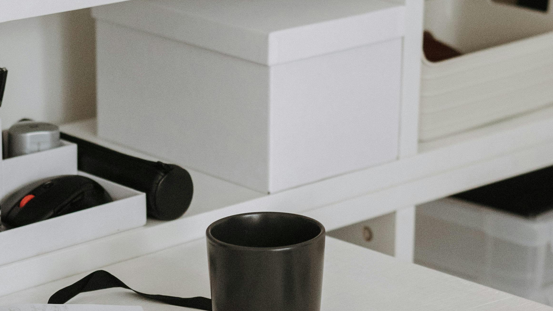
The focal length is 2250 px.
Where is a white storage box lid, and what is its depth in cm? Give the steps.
Location: (263, 19)
Endpoints: (93, 16), (401, 22)
Size in the image = √((401 − 93)² + (22 − 16)²) = 308 px
True size ≈ 25.6 cm
Distance = focal length × true size / size in the image = 2250 × 25.6 / 308 = 187.0 cm
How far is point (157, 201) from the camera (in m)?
1.770
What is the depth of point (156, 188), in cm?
176.7
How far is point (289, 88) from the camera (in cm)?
182.7
